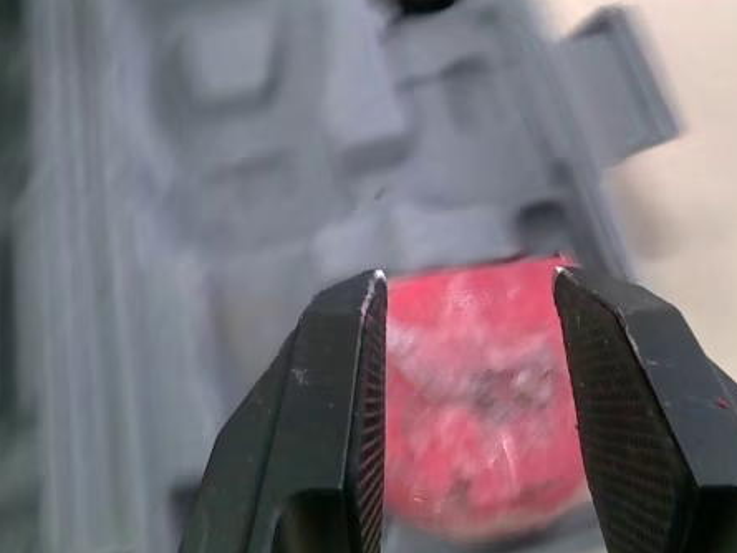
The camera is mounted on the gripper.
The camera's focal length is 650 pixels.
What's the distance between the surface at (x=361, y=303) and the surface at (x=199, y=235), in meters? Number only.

0.099

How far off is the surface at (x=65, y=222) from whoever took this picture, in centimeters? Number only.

16.0

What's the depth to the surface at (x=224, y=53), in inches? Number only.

7.3

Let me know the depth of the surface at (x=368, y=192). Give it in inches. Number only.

6.7

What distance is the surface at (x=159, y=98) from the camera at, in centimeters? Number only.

18.4

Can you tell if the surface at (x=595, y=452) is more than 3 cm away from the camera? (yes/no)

Yes.

